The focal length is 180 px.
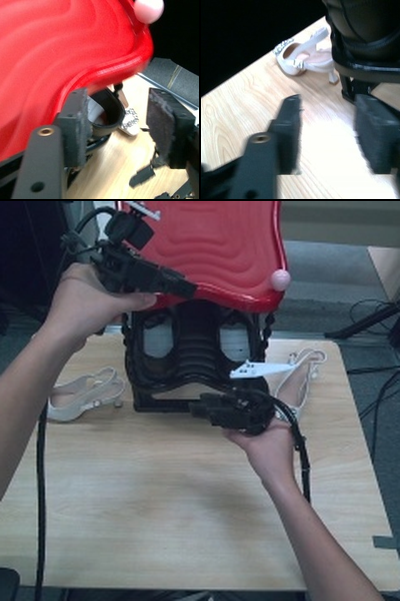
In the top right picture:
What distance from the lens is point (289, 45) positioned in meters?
0.433

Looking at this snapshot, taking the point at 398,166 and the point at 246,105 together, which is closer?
the point at 398,166

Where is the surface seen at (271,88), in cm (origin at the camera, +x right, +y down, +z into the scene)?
(-6.5, -2.5, 41.8)

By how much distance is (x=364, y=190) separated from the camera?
0.216 m

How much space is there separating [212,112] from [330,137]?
0.978 feet

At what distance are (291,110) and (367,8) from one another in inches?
5.14

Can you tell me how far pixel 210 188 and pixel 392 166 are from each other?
0.071 metres

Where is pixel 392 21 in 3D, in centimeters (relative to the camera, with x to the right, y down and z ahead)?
(8.9, -7.5, 16.7)

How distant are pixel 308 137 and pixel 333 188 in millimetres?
88

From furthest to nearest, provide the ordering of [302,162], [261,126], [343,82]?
[261,126] > [343,82] > [302,162]

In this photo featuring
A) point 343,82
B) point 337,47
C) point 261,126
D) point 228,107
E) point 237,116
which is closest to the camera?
point 337,47

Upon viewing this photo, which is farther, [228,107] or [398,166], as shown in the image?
[228,107]

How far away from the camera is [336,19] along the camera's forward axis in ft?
0.616

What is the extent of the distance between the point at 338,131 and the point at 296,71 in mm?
177

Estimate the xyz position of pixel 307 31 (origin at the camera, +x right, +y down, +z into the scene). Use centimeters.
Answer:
(2.1, -20.4, 53.9)

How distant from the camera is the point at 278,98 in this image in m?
0.387

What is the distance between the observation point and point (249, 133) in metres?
0.351

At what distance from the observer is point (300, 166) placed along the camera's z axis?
268mm

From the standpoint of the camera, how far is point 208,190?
62mm

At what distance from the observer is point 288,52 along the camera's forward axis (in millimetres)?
434

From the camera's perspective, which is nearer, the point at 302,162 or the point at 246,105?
the point at 302,162

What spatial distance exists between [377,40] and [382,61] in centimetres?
2.4

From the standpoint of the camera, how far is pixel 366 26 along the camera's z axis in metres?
0.173
